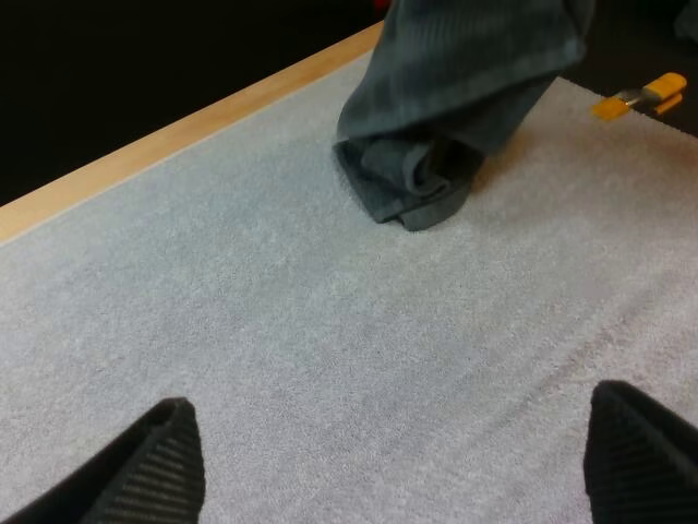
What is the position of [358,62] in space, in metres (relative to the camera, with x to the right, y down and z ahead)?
(-0.005, -0.248, 0.781)

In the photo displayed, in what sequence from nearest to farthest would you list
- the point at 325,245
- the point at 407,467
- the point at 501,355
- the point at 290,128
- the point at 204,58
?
the point at 407,467
the point at 501,355
the point at 325,245
the point at 290,128
the point at 204,58

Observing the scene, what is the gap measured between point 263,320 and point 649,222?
1.126 feet

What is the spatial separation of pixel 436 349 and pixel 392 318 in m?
0.046

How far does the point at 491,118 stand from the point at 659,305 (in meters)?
0.197

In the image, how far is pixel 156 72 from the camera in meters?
0.784

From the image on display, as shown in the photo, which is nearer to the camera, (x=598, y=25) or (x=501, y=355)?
(x=501, y=355)

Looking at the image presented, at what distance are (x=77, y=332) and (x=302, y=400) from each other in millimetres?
198

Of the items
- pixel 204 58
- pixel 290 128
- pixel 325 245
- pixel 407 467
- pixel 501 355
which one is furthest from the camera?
pixel 204 58

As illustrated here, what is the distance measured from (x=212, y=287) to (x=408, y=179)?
7.50 inches

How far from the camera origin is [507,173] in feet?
2.090

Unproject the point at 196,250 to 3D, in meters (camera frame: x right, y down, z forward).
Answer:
(-0.147, -0.021, 0.591)

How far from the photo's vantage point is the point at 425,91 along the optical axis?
0.502 m

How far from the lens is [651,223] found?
1.907 feet

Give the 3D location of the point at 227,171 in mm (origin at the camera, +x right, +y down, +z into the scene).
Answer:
(-134, -102, 662)

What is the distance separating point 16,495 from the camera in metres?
0.445

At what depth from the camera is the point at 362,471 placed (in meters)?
0.444

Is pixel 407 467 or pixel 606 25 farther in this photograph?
pixel 606 25

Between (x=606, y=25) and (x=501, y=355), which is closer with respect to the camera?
(x=501, y=355)

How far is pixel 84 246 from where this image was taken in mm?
602

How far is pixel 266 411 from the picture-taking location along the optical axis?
47.9 cm

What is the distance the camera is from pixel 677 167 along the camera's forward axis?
2.062 feet

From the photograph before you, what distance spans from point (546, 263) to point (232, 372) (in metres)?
0.271
